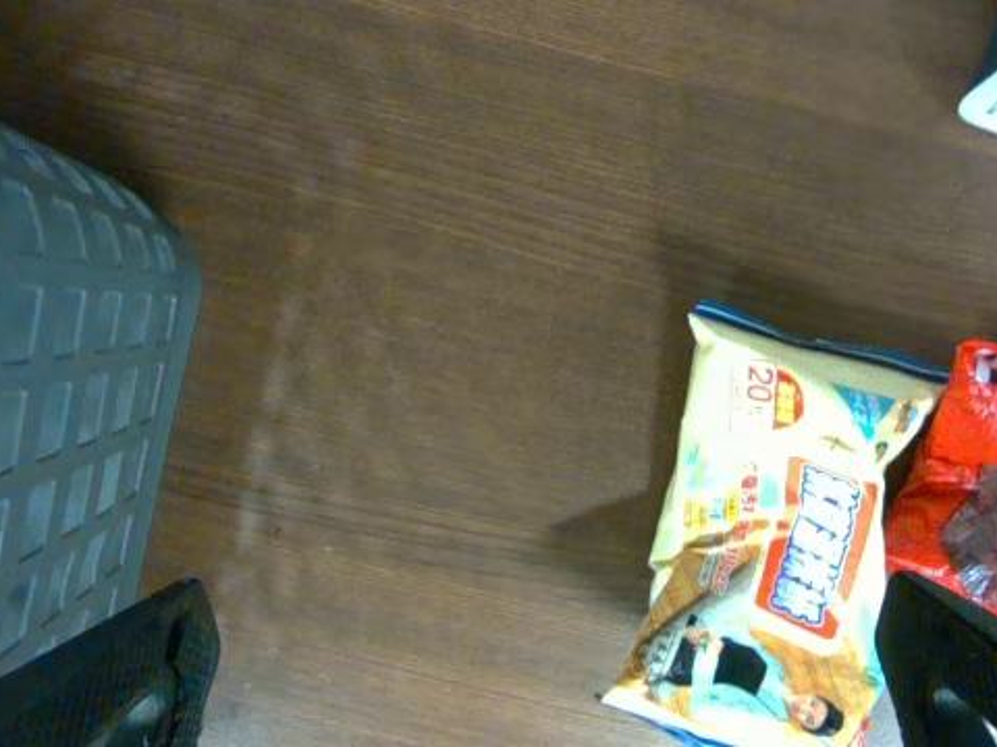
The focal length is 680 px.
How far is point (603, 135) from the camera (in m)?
0.34
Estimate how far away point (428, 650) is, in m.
0.37
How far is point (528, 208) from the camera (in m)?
0.35
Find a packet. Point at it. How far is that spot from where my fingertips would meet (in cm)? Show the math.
Where the fingertips would meet: at (546, 612), depth ~ 9.5 cm
Packet: at (750, 665), depth ~ 31.4 cm
Ahead = object depth - fingertip depth = 31.4 - 9.5 = 21.9 cm
Right of the fingertips ~ 9.3 cm
Down from the fingertips ~ 10.2 cm
Total distance = sqrt(ahead**2 + right**2 + down**2) = sqrt(21.9**2 + 9.3**2 + 10.2**2) = 25.9 cm
